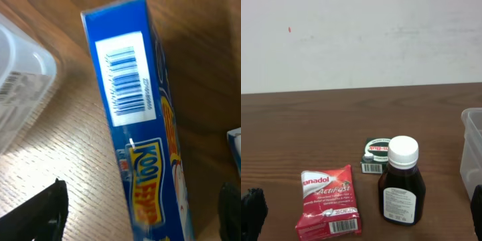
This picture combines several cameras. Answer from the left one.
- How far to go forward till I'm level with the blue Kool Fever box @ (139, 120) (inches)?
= 0.2
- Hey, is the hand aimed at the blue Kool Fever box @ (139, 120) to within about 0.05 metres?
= Yes
